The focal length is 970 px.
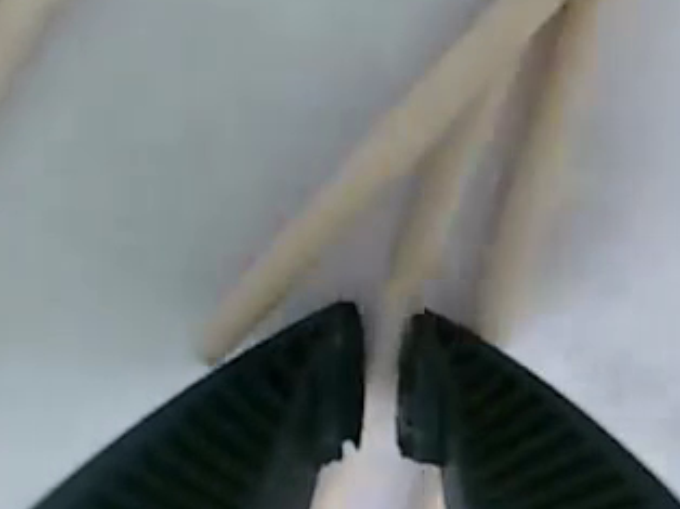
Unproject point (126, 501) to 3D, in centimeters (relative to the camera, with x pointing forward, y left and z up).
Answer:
(9.6, 2.0, -2.3)

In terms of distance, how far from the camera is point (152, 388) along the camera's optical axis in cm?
13.1

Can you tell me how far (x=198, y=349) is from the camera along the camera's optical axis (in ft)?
0.423

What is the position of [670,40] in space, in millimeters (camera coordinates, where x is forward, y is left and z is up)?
(117, -41, 27)

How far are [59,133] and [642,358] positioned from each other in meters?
0.080

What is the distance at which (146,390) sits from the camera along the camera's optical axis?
0.428ft

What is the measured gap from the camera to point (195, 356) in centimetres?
12.9

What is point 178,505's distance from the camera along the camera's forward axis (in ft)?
0.314

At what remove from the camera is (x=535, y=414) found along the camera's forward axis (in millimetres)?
105

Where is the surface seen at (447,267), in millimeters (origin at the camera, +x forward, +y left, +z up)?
(126, -14, -2)

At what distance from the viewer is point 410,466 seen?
0.134m

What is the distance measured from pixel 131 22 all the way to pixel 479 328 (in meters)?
0.058

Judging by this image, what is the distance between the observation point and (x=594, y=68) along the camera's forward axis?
0.118 meters

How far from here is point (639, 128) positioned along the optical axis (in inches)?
4.74

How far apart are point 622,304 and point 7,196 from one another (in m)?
0.079

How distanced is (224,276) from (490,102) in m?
0.040

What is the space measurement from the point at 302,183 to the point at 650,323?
1.97 inches
